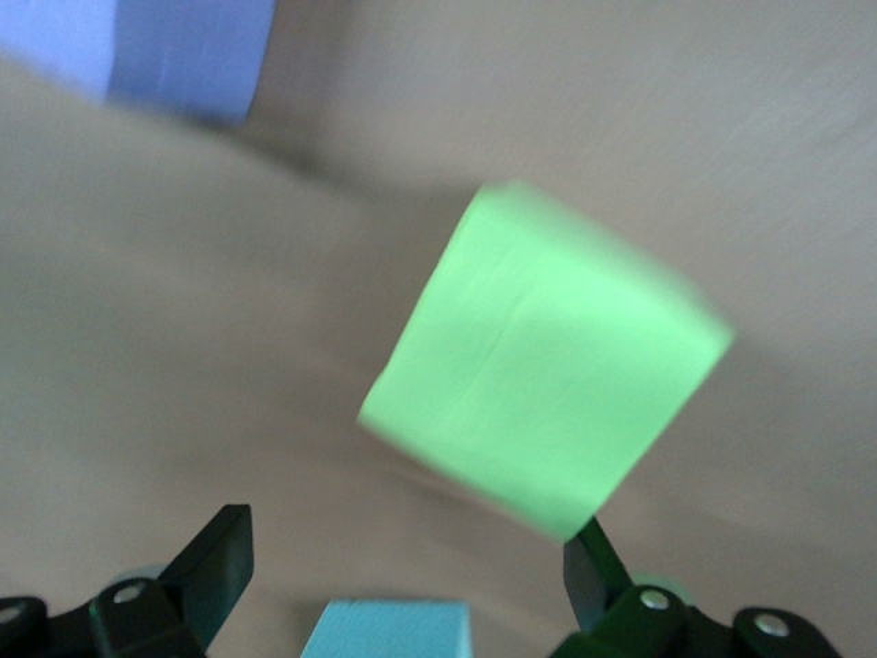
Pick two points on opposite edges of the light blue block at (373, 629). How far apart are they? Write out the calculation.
Physical size ≈ 6.1 cm
Opposite edges: (314, 629), (470, 629)
Size in the image = 470 - 314 = 156 px
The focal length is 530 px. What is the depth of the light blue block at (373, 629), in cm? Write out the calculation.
Distance from the camera = focal length · physical size / size in the image = 530 · 6.1 / 156 = 20.7 cm
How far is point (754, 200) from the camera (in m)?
0.148
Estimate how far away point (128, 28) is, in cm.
11.1
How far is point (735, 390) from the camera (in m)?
0.165
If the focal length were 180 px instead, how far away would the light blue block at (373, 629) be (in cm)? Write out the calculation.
Distance from the camera = focal length · physical size / size in the image = 180 · 6.1 / 156 = 7.0 cm
